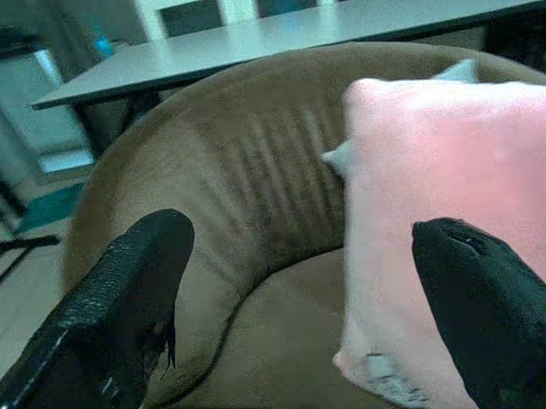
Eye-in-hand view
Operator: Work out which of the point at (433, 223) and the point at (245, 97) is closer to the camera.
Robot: It looks like the point at (433, 223) is nearer.
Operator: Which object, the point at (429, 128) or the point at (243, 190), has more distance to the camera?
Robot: The point at (243, 190), by depth.
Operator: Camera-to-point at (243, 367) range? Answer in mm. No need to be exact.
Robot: Looks like 537 mm.
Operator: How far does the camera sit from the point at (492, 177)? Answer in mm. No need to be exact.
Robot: The point at (492, 177) sits about 291 mm away.
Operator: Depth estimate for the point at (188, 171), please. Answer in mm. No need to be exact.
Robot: Approximately 574 mm.
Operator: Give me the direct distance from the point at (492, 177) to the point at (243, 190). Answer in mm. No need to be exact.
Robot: I get 407 mm.
